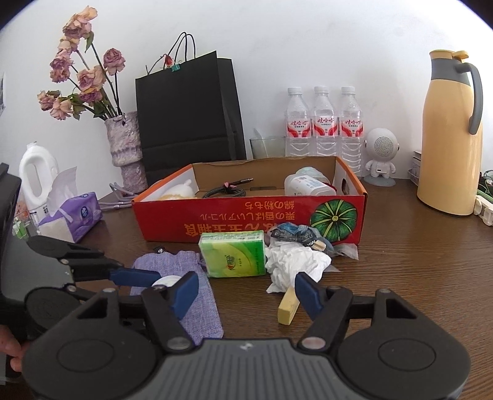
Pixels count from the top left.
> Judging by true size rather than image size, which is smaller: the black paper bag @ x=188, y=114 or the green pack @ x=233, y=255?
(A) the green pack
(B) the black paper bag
(A) the green pack
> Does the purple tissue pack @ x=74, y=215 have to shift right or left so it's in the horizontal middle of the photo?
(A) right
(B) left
(A) right
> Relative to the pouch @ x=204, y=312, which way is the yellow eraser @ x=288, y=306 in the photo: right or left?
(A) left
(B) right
(B) right
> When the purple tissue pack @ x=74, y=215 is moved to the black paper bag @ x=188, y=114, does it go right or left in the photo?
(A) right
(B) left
(A) right
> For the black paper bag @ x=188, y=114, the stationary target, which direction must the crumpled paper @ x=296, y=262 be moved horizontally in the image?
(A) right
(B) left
(B) left
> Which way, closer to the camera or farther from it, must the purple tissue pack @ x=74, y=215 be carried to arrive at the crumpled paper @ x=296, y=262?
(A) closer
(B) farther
(A) closer
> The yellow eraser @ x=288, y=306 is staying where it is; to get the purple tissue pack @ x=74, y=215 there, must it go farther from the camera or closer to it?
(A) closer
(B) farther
(A) closer
